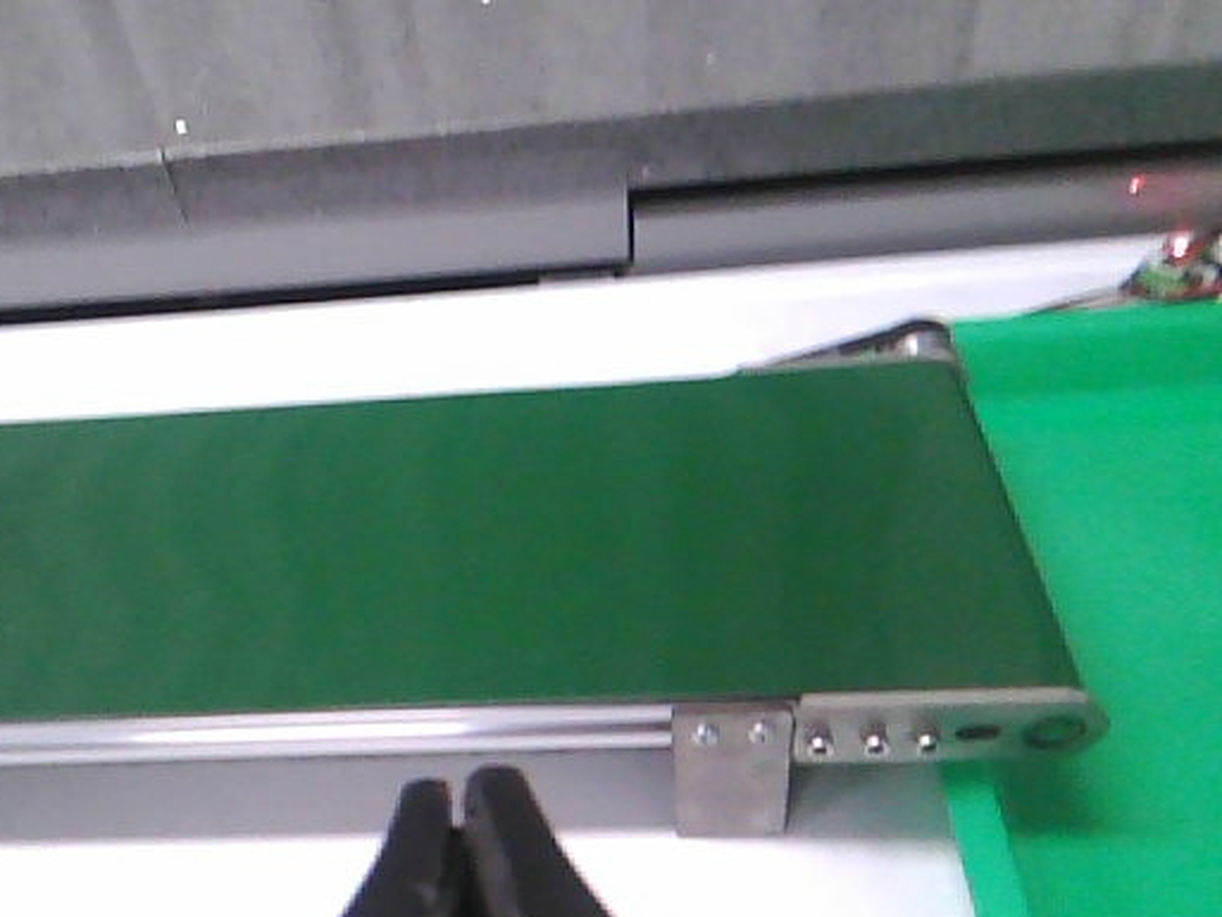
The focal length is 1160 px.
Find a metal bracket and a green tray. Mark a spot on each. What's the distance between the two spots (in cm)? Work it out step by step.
Metal bracket: pixel (732, 749), depth ≈ 33.1 cm
Green tray: pixel (1092, 851), depth ≈ 34.3 cm
Offset in the image plane ≈ 11.2 cm
Depth offset = 34.3 - 33.1 = 1.2 cm
Total distance = √(offset in the image plane² + depth offset²) = √(11.2² + 1.2²) = 11.3 cm
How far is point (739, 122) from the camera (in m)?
0.51
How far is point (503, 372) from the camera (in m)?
0.54
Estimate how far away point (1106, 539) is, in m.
0.42
